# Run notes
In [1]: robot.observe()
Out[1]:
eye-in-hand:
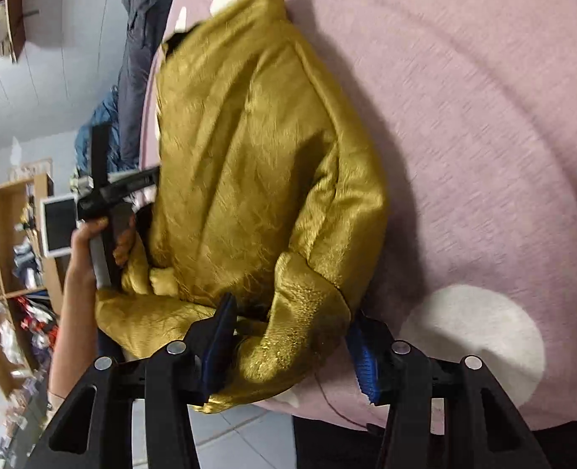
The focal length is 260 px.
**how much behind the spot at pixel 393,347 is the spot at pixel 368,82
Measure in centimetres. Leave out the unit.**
2.3

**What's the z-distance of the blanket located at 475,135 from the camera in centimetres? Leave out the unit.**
6.9

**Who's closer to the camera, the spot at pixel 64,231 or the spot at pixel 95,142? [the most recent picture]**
spot at pixel 95,142

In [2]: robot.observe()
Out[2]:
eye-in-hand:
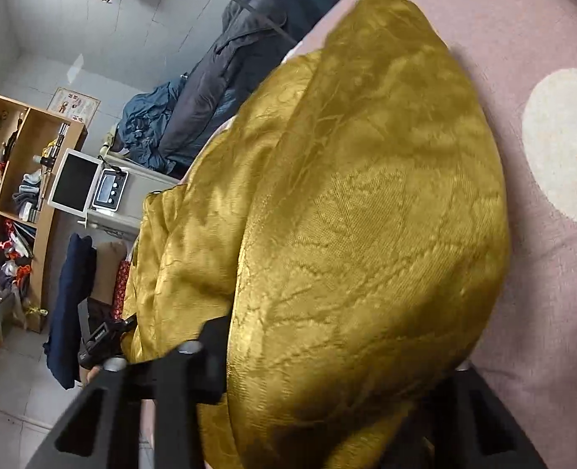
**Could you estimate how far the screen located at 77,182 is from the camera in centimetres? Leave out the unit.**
110.6

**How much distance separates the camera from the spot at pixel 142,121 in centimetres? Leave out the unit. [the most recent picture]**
143.6

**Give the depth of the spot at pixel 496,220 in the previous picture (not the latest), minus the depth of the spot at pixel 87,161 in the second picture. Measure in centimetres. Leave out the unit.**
-106.5

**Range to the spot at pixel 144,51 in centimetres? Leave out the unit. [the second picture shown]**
140.0

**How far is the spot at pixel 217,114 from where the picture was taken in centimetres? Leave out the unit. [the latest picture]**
96.0

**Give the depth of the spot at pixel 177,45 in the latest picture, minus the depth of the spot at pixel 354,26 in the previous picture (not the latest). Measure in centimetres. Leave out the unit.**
124.1

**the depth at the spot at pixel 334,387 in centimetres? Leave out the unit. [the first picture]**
18.2

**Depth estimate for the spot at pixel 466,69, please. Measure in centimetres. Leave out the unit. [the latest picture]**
8.4

